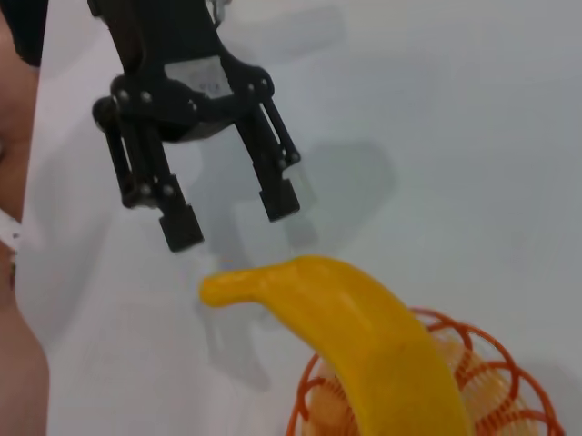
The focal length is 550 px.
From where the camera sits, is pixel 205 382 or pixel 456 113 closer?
pixel 205 382

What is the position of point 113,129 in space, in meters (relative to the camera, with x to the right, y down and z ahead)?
(-0.076, -0.037, 0.229)

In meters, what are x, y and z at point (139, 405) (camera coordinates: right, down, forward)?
(-0.082, 0.098, 0.290)

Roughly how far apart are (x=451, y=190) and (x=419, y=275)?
2.82 inches

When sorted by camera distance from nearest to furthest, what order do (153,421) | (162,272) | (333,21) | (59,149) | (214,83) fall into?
(214,83) → (153,421) → (162,272) → (59,149) → (333,21)

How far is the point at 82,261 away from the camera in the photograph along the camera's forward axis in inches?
13.32

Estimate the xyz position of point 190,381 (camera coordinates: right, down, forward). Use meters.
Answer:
(-0.057, 0.087, 0.298)

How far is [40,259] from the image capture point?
33.9 cm

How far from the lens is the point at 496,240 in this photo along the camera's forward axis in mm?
350

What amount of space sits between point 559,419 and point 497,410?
4.7cm

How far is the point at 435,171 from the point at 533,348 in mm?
132

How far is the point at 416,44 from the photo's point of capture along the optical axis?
1.495 ft

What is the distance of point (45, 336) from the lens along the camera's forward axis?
31.1 cm

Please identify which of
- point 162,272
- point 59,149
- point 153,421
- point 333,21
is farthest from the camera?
point 333,21

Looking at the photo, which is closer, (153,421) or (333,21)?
(153,421)

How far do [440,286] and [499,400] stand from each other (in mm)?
79

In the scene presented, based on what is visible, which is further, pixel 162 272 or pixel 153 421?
pixel 162 272

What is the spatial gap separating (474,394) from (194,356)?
0.148 metres

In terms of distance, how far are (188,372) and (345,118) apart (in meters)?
0.214

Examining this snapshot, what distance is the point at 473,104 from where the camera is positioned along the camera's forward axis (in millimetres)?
418

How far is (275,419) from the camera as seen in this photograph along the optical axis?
0.942 feet

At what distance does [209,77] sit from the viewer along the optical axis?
23.4 centimetres

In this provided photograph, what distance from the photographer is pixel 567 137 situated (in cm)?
40.0
